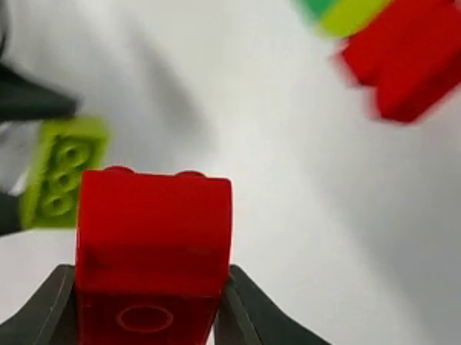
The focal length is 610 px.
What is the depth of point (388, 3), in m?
0.25
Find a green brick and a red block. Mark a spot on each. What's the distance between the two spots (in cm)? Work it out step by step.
Green brick: pixel (72, 146), depth ≈ 30.0 cm
Red block: pixel (153, 233), depth ≈ 12.6 cm
Difference in the image plane ≈ 5.2 cm
Depth difference = 30.0 - 12.6 = 17.4 cm
Total distance = √(difference in the image plane² + depth difference²) = √(5.2² + 17.4²) = 18.2 cm
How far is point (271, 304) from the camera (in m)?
0.11
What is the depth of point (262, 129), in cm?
34.6
